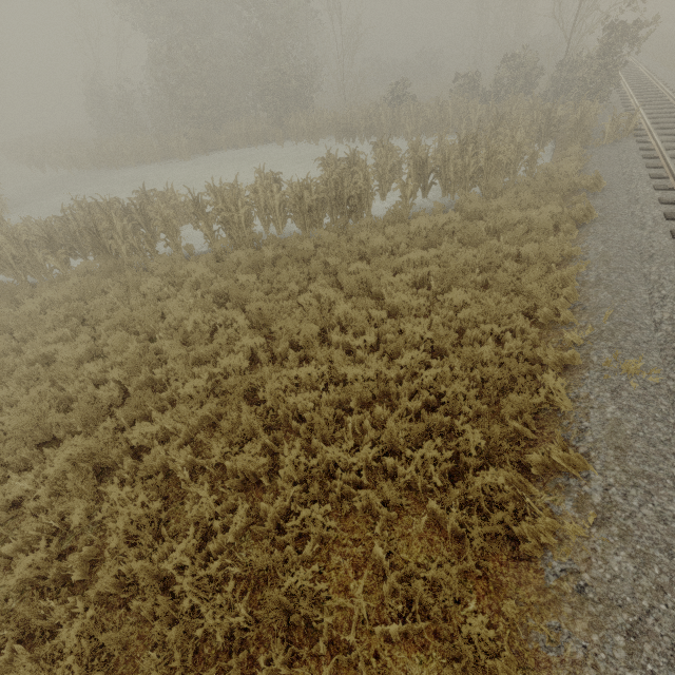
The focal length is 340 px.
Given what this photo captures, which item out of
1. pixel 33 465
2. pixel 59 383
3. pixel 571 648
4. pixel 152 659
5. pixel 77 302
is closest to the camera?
pixel 571 648

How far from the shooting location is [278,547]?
14.3ft

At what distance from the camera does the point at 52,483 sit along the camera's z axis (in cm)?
489

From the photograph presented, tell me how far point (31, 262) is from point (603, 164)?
20.1 meters

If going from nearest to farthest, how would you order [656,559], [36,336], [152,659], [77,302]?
[656,559], [152,659], [36,336], [77,302]

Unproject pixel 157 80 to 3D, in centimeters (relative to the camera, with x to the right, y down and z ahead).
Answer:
(-1287, -1838, 2416)

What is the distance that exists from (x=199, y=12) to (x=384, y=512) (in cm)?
3413

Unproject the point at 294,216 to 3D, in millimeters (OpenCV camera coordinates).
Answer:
(-1407, -3978, 11117)

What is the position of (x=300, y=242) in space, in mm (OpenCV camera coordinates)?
(-1141, -2910, 10289)

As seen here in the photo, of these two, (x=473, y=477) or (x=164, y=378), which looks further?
(x=164, y=378)

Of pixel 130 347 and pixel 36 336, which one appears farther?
pixel 36 336

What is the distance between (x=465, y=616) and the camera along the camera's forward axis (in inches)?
142

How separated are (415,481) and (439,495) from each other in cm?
39

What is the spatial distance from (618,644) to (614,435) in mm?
2326

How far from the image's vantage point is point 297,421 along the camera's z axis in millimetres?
5836

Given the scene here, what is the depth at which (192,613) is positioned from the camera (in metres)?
3.95

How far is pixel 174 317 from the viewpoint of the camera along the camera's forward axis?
8.45 m

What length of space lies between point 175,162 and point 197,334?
77.4 feet

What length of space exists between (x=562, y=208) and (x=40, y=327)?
14.9m

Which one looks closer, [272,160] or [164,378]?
[164,378]

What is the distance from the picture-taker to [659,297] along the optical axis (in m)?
6.17

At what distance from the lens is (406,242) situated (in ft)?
32.0

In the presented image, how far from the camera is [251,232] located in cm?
1109
